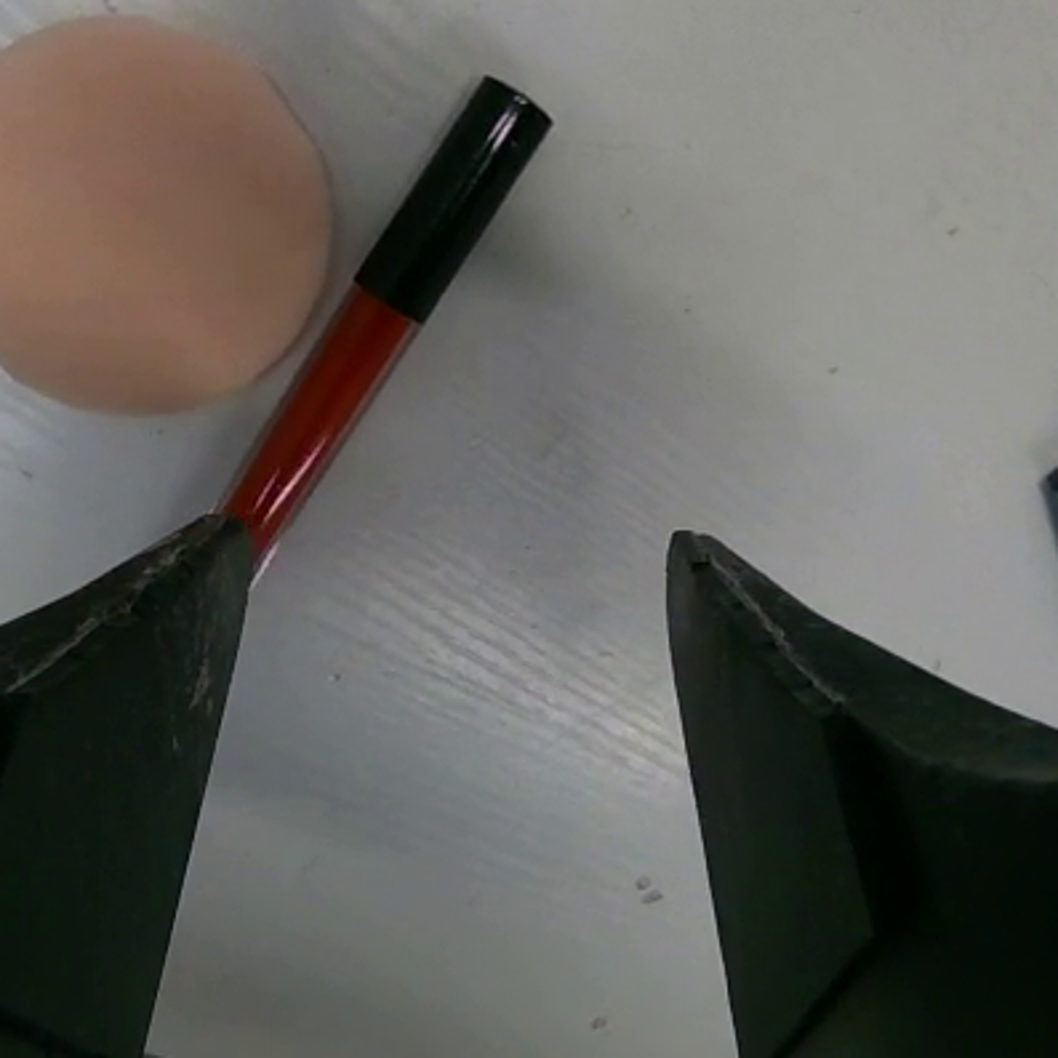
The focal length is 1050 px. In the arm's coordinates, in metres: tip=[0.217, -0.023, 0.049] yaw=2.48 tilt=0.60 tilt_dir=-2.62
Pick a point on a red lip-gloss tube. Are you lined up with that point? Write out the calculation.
Red lip-gloss tube: at (414, 262)
Where the gripper would land if lowered straight down: (403, 451)
Error right in the picture ≈ 0.002 m
Error up in the picture ≈ 0.035 m
Picture right, in the arm's axes = (cos(yaw), sin(yaw)) = (cos(2.48), sin(2.48)) = (-0.789, 0.614)
Picture up, in the arm's axes = (-sin(yaw), cos(yaw)) = (-0.614, -0.789)
Move = error right × picture right + error up × picture up = 0.002 × (-0.789, 0.614) + 0.035 × (-0.614, -0.789) = (-0.023, -0.026) m
Target = tip + move = (0.217, -0.023) + (-0.023, -0.026) = (0.194, -0.049) m
Length of the move = √((-0.023)² + (-0.026)²) = 0.035 m
Lined up (within 0.02 m)? 0.035 ≥ 0.02, so no
